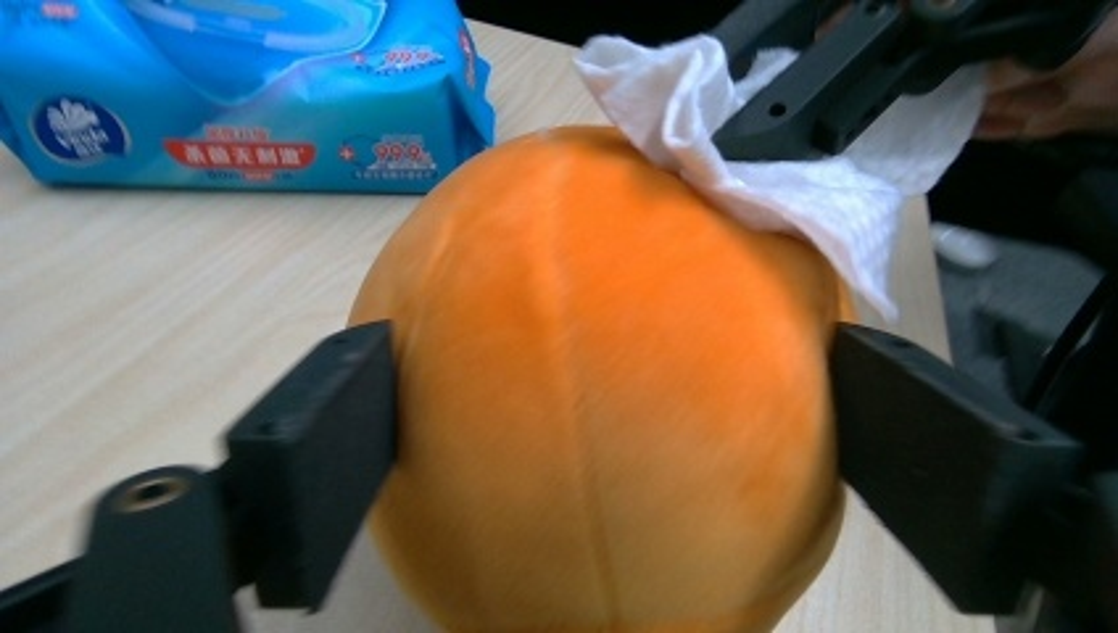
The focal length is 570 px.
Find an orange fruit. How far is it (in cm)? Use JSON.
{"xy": [594, 396], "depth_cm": 7.6}
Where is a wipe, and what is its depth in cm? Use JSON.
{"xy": [794, 185], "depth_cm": 10.2}
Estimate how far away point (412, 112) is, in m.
0.251
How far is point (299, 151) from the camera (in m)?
0.253
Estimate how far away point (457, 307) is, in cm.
8.3
